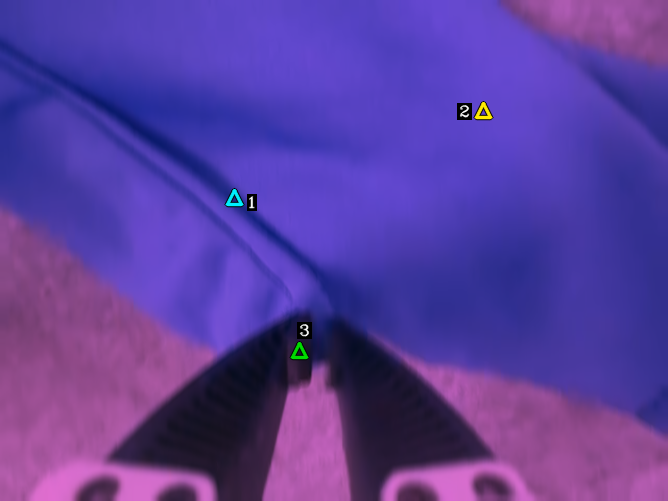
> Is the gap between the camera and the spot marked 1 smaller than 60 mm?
no
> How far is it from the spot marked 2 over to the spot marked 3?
approx 82 mm
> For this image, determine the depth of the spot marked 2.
Maybe 130 mm.
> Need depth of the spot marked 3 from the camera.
The spot marked 3 sits about 121 mm away.
